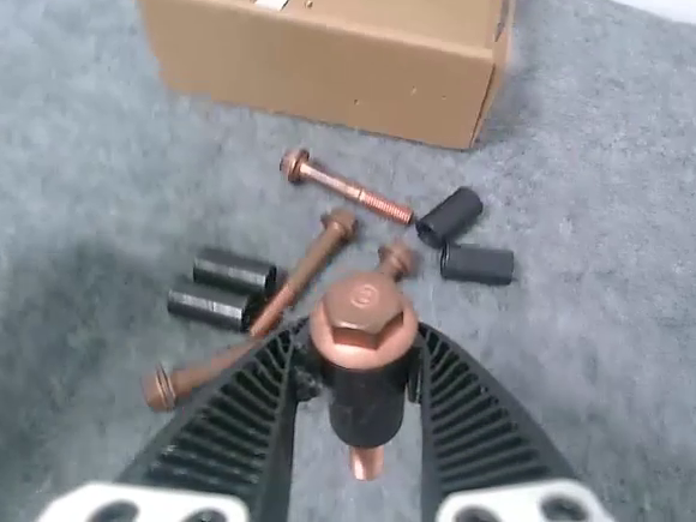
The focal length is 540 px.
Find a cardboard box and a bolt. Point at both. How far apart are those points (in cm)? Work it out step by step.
Cardboard box: at (382, 45), depth ≈ 26.3 cm
Bolt: at (297, 168), depth ≈ 28.2 cm
Gap across the image ≈ 7.3 cm
Depth gap = 28.2 − 26.3 = 1.9 cm
Total distance = √(gap across the image² + depth gap²) = √(7.3² + 1.9²) = 7.5 cm
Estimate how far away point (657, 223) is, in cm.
30.4
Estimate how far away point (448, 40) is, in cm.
37.1
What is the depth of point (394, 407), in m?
0.125
